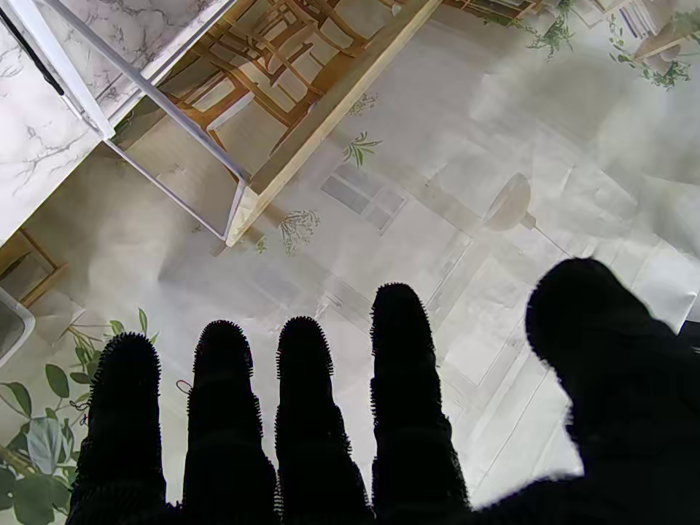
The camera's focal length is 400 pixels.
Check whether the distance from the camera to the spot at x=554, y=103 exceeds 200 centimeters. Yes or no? No
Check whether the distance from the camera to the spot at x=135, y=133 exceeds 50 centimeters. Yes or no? Yes
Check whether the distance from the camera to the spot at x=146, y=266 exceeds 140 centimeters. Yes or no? No
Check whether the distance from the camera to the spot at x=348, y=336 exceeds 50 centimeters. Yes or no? Yes
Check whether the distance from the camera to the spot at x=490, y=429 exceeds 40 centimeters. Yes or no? Yes
